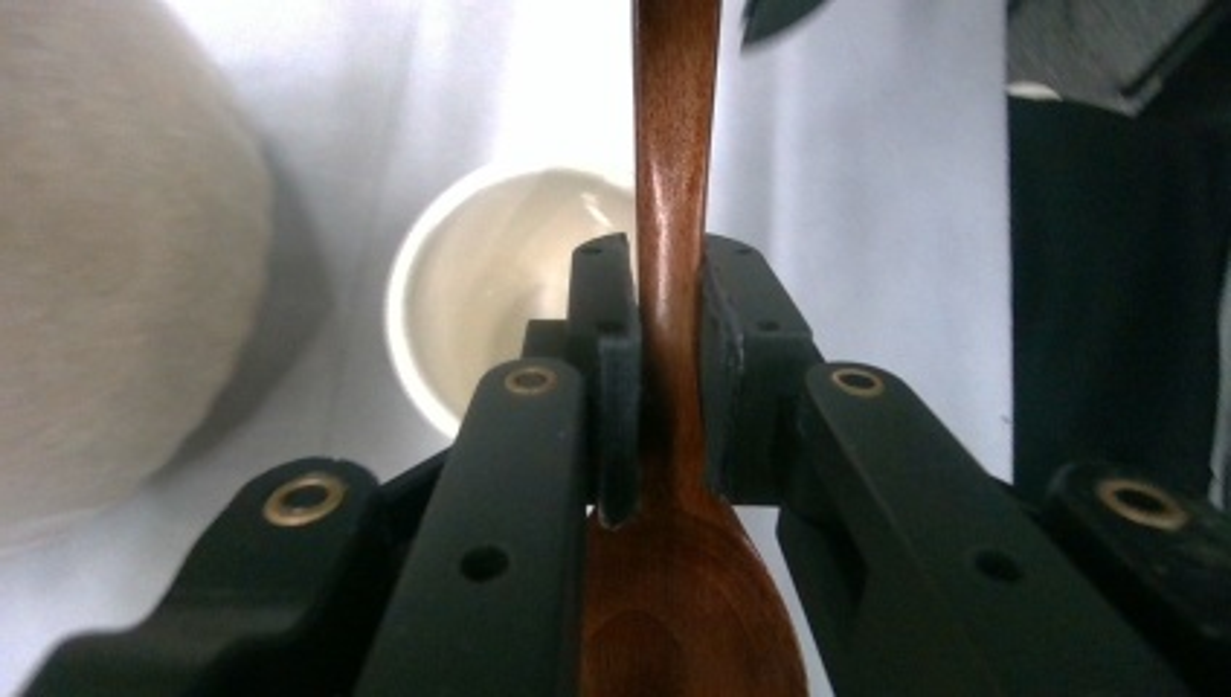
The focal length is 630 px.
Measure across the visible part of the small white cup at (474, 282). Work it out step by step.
Actual size ≈ 5.4 cm
Endpoints: (395, 371), (578, 168)
Size in the image = √((578 − 395)² + (371 − 168)²) = 273 px
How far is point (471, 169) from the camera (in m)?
0.203
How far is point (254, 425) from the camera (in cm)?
18.7
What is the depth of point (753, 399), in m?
0.083
